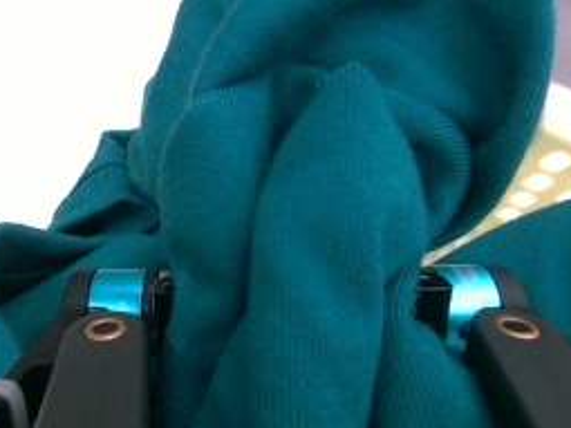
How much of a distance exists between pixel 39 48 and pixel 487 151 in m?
0.348

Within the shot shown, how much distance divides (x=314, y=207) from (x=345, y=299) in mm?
13

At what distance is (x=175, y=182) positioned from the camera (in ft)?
0.257

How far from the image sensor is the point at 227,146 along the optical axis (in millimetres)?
77

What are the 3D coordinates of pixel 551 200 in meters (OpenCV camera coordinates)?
(0.116, -0.006, 0.229)

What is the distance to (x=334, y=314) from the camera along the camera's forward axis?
0.064m

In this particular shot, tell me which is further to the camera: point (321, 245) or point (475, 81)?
point (475, 81)

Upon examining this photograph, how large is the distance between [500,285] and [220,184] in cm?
5.1

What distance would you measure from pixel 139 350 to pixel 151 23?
329 mm

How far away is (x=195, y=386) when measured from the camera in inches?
2.96

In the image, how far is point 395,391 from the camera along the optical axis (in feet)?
0.219

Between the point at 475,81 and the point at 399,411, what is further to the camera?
the point at 475,81

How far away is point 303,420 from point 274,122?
0.156 ft

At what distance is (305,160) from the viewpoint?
0.072 metres

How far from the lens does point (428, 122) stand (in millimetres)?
85

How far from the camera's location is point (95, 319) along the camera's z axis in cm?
7.2

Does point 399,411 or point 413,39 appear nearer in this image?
point 399,411

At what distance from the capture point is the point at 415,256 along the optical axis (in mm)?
76

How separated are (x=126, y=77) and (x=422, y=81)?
0.281 m

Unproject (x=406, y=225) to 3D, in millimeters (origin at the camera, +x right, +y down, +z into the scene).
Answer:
(17, 2, 73)

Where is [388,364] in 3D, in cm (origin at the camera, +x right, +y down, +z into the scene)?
(1.4, 2.1, 6.9)
